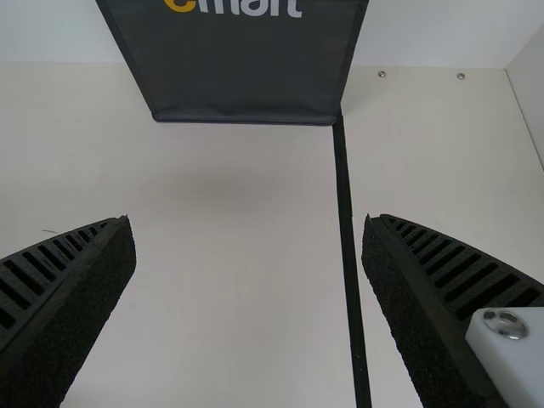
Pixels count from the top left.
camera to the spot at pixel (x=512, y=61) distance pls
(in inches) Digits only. 23.3
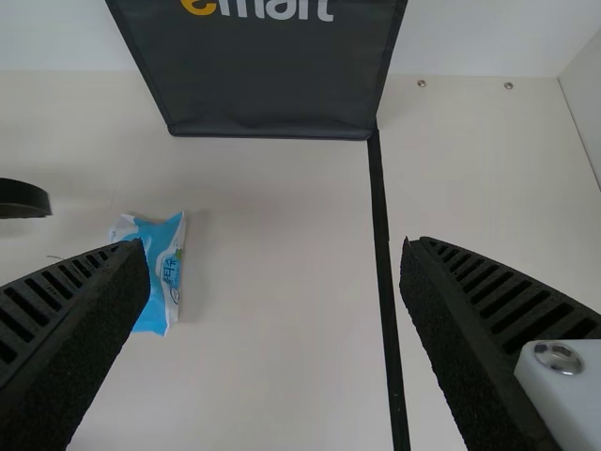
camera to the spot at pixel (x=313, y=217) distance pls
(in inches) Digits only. 19.2
